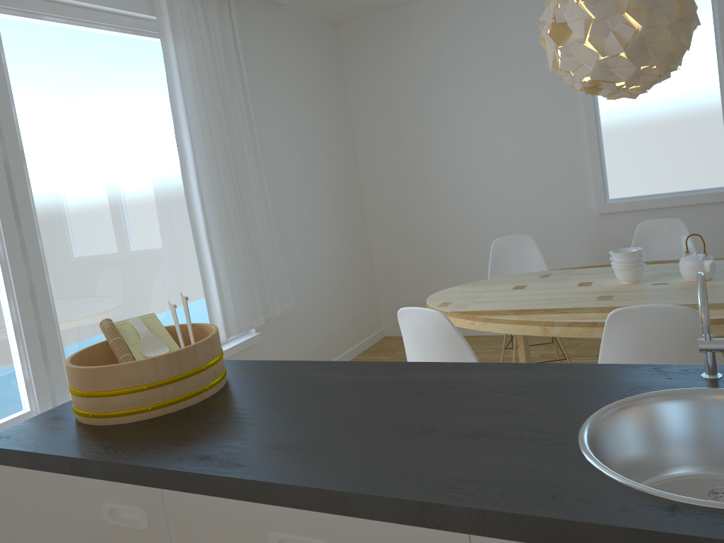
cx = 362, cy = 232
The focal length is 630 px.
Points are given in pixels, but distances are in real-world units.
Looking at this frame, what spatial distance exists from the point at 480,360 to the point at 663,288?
187cm

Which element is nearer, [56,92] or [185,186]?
[56,92]

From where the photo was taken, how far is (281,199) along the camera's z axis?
4345mm

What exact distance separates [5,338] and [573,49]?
268 centimetres

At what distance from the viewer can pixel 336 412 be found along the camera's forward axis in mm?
1297

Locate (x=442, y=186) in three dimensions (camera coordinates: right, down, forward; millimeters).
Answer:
(652, -368, 5043)

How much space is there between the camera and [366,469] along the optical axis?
1025 mm

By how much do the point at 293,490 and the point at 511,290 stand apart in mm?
2383

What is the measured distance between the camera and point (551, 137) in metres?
4.59

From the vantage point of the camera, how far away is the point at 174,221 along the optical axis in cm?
358

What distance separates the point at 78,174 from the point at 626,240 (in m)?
3.58

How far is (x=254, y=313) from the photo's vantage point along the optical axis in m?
3.77

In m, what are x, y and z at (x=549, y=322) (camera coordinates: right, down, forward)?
(0.76, 0.37, 2.55)

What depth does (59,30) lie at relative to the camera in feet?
9.94

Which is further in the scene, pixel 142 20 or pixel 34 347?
pixel 142 20

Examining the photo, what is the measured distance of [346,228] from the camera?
5100mm

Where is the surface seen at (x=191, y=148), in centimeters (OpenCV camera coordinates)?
(-96, -47, 352)

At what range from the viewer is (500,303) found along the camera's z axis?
297cm

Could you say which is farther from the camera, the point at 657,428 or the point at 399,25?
the point at 399,25

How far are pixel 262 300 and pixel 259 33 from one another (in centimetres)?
183

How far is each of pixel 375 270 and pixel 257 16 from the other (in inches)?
90.7

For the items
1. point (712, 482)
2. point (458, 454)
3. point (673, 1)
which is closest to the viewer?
point (458, 454)

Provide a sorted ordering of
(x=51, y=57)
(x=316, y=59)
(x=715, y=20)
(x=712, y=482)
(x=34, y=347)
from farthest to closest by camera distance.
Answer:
(x=316, y=59) > (x=715, y=20) > (x=51, y=57) > (x=34, y=347) > (x=712, y=482)
